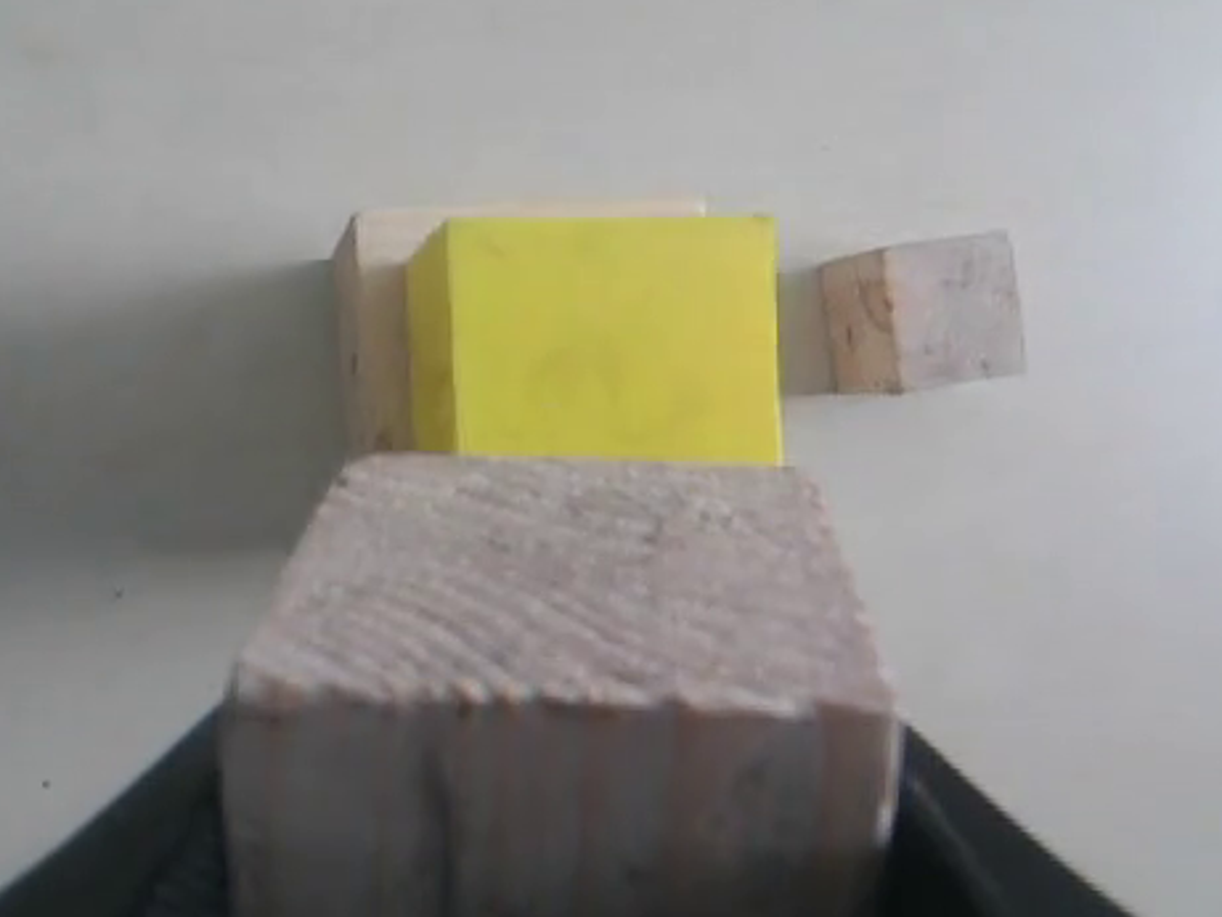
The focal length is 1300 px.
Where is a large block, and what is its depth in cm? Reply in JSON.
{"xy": [557, 727], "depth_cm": 8.4}
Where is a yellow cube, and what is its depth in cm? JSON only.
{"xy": [565, 335], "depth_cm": 22.9}
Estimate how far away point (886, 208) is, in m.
0.40
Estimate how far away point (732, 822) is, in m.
0.09
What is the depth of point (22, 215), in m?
0.34
